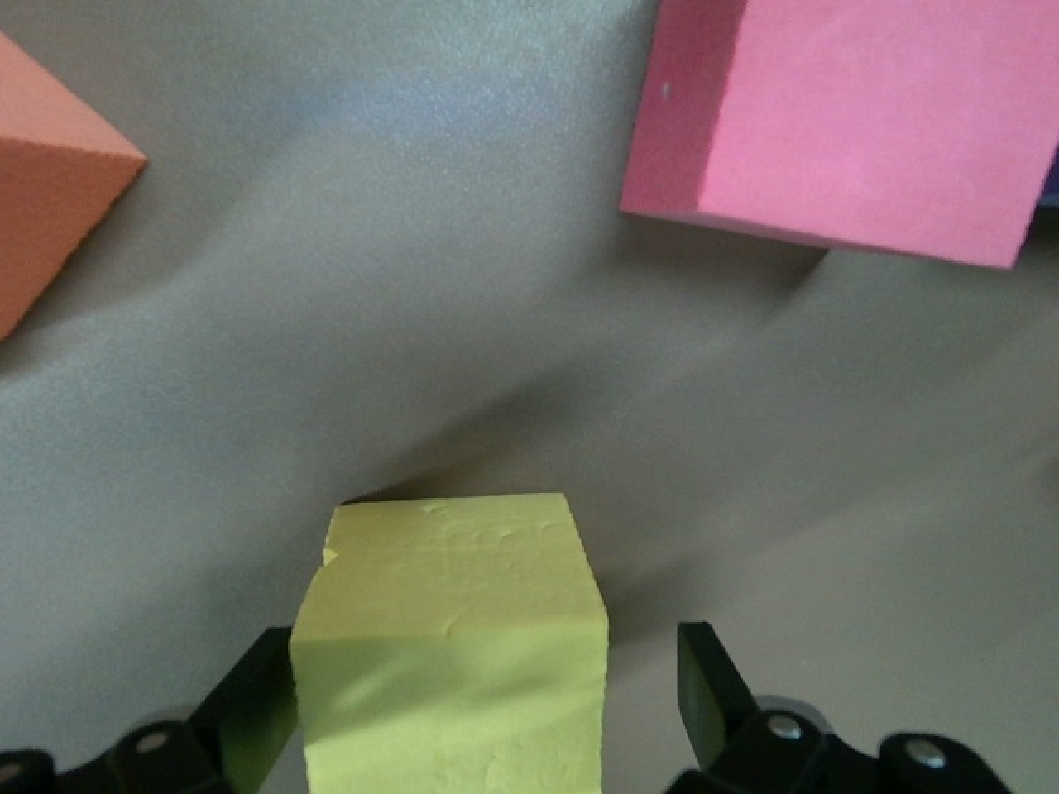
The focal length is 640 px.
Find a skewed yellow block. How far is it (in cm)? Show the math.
Position in the image: (450, 637)
Opposite edges: (292, 644), (606, 644)
Size in pixels = 606 - 292 = 314 px
Physical size ≈ 5.8 cm
Depth = focal length * physical size / size in pixels = 640 * 5.8 / 314 = 11.8 cm
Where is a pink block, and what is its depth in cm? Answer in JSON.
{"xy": [881, 124], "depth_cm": 9.8}
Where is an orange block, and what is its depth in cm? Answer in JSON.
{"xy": [68, 164], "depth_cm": 12.2}
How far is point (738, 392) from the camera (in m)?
0.18
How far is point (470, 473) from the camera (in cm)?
17.5
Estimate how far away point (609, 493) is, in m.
0.18
